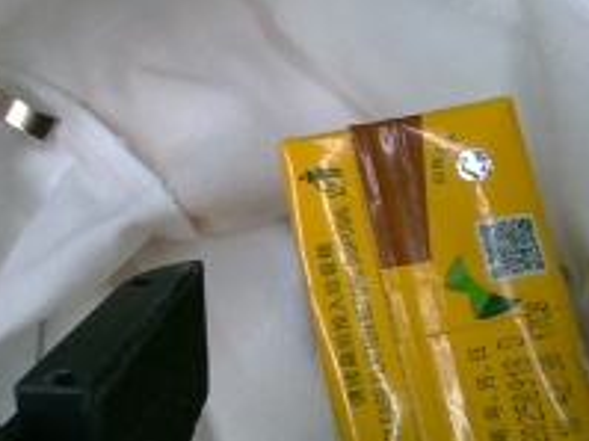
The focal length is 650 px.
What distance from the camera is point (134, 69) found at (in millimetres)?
213

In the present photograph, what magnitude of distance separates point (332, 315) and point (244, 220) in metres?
0.101

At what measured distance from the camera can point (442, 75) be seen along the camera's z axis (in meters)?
0.186

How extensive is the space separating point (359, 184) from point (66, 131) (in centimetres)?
13.3

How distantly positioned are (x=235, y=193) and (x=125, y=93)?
0.180 ft

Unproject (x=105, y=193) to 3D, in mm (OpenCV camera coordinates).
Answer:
(-52, -7, 185)

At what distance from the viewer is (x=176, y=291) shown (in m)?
0.090

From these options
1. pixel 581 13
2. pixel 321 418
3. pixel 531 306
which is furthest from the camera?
pixel 321 418

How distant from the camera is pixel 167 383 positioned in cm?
8.3

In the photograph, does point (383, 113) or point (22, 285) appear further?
point (383, 113)

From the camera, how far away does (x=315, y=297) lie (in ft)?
0.318

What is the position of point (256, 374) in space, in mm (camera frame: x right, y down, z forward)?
(-12, 48, 202)

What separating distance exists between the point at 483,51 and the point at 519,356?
0.118 meters

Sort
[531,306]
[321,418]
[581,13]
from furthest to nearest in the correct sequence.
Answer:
[321,418] → [581,13] → [531,306]

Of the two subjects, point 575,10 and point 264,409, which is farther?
point 264,409

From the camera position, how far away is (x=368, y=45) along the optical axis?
18.9 cm

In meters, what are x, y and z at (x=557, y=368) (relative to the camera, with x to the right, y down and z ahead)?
(0.039, 0.022, 0.091)

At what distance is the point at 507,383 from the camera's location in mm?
91

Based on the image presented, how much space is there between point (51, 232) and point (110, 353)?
0.120m

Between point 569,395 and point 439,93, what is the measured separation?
11.6 cm

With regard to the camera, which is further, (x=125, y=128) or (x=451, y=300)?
(x=125, y=128)

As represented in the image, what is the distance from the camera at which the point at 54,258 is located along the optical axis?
0.573 feet

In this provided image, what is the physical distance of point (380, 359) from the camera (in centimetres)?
9.3
